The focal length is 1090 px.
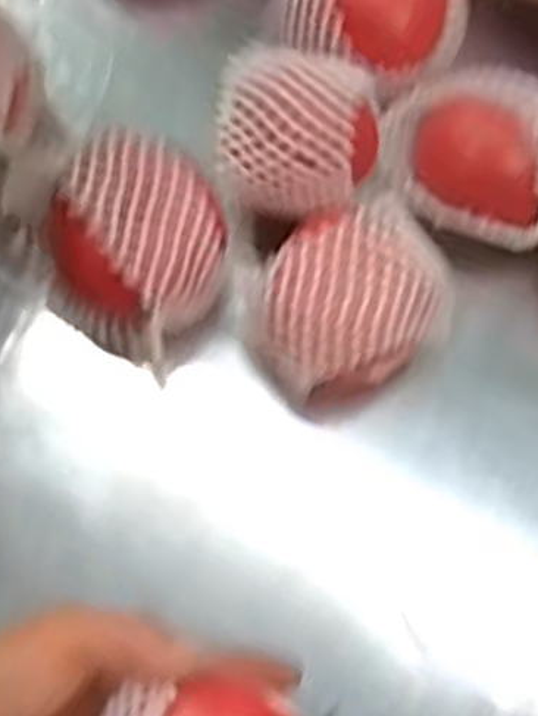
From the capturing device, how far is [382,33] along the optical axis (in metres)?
0.58

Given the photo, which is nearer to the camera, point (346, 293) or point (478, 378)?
point (346, 293)

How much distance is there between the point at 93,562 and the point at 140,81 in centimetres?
27.3

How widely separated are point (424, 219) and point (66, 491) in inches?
8.73

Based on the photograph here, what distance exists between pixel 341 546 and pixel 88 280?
176 millimetres

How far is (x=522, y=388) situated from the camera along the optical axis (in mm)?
573

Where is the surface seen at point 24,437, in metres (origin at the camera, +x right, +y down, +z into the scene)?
(-0.119, 0.039, 0.536)

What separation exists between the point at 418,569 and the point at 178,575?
11.7cm

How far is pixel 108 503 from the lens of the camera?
532mm

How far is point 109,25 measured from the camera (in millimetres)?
638

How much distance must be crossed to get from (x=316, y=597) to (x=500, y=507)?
0.348 feet

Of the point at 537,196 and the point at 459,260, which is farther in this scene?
the point at 459,260

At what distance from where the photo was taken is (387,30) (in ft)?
1.91

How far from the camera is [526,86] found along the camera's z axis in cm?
55.5

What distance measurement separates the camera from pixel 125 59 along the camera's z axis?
0.63 meters

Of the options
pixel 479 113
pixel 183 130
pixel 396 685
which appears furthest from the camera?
pixel 183 130

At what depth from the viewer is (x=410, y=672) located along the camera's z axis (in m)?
0.50

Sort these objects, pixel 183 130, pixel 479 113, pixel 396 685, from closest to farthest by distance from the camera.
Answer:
1. pixel 396 685
2. pixel 479 113
3. pixel 183 130

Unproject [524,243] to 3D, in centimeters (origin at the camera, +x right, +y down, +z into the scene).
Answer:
(12.7, -5.6, 54.7)

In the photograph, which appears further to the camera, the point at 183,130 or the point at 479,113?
the point at 183,130

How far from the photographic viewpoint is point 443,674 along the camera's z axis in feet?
1.65

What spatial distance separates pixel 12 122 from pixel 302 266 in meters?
0.17

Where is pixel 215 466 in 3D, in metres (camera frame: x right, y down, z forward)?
(-0.027, 0.055, 0.550)
